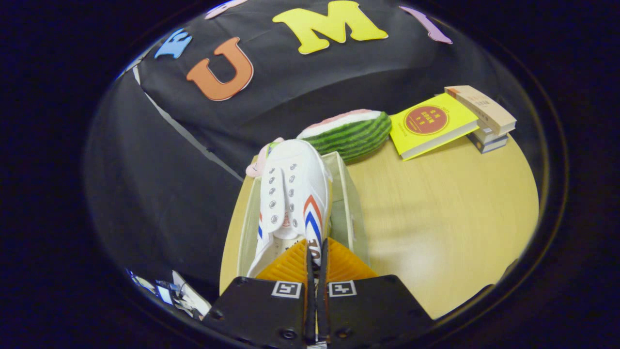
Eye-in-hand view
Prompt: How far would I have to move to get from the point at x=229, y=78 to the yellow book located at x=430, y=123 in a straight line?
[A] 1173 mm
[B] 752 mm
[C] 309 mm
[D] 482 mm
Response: B

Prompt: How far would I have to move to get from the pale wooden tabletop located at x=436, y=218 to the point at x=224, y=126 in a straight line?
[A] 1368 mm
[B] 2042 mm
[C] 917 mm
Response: C

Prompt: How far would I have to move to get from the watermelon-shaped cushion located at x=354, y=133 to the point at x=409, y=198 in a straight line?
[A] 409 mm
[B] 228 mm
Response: B

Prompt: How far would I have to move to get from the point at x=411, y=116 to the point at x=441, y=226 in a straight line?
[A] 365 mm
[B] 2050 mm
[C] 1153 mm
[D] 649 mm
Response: A

